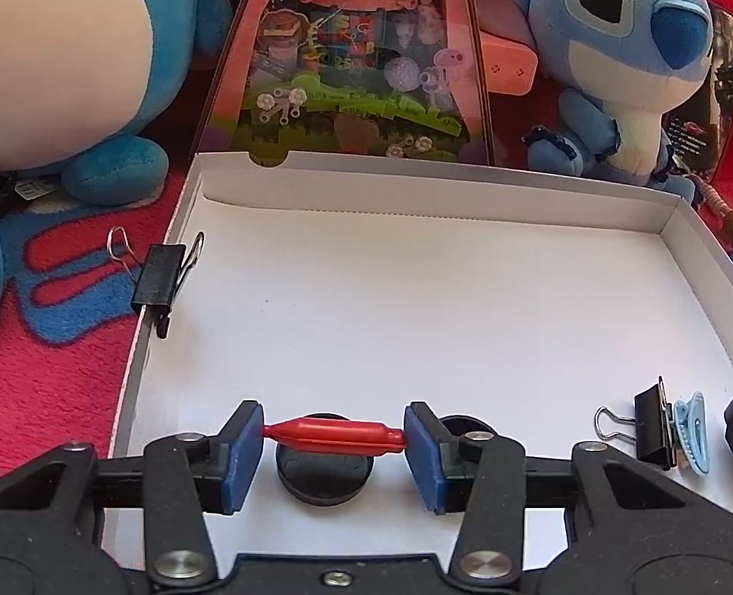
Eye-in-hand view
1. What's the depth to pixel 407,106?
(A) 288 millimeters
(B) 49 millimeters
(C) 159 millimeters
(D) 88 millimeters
A
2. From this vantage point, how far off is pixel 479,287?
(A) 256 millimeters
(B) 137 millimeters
A
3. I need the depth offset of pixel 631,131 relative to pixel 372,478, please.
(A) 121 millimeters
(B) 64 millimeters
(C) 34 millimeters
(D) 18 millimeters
A
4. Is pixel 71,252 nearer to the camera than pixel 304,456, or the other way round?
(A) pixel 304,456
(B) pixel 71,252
A
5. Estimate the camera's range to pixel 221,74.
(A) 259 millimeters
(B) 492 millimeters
A
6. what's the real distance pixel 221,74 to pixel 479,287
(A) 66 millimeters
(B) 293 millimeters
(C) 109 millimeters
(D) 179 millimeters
D
